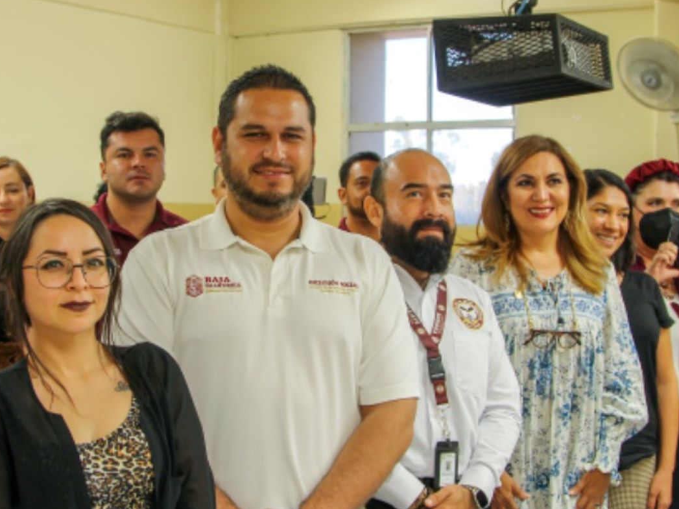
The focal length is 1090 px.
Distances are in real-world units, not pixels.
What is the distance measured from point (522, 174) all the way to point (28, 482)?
64.5 inches

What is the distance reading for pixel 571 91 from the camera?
367 cm

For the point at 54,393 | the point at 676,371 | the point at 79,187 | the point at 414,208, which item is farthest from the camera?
the point at 79,187

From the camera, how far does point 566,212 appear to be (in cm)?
296

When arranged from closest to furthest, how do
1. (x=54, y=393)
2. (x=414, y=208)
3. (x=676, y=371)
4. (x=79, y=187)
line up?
(x=54, y=393)
(x=414, y=208)
(x=676, y=371)
(x=79, y=187)

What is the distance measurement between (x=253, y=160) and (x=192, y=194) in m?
7.28

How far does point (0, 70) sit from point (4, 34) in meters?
0.26

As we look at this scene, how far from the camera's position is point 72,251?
189 cm

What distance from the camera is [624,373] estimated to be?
2.85 m

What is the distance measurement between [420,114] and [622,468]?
6250 millimetres

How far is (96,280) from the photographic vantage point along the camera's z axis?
190 centimetres

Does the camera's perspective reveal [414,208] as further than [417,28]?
No

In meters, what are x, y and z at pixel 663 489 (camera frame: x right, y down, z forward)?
(0.90, 0.65, 3.09)

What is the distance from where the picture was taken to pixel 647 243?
11.3 feet

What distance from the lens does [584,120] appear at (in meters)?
8.30

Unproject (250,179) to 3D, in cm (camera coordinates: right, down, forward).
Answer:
(-18, -15, 215)

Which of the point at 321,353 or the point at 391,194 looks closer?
the point at 321,353

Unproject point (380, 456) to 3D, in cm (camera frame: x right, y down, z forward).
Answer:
(8, 39, 210)

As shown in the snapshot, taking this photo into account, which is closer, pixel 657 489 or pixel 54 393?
pixel 54 393

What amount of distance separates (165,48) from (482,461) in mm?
7095

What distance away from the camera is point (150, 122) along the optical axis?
344 cm

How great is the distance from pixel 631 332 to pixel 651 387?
196 mm

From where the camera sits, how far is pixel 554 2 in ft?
27.1
